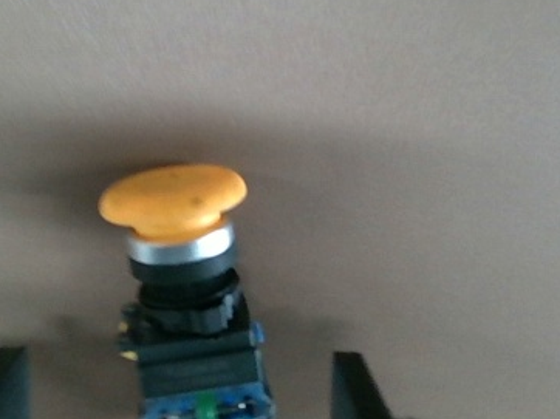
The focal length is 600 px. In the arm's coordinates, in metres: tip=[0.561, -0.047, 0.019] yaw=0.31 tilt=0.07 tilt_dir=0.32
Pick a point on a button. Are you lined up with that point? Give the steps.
Button: pixel (183, 317)
Spot straight below the gripper: (184, 373)
Error right in the image ≈ 0.000 m
Error up in the image ≈ 0.018 m
Image right, in the arm's axes = (cos(yaw), sin(yaw)) = (cos(0.31), sin(0.31)) = (0.952, 0.305)
Image up, in the arm's axes = (-sin(yaw), cos(yaw)) = (-0.305, 0.952)
Move = error right × image right + error up × image up = 0.000 × (0.952, 0.305) + 0.018 × (-0.305, 0.952) = (-0.005, 0.017) m
Target = tip + move = (0.561, -0.047) + (-0.005, 0.017) = (0.556, -0.030) m
Length of the move = √((-0.005)² + 0.017²) = 0.018 m
Lined up (within 0.02 m)? 0.018 < 0.02, so yes
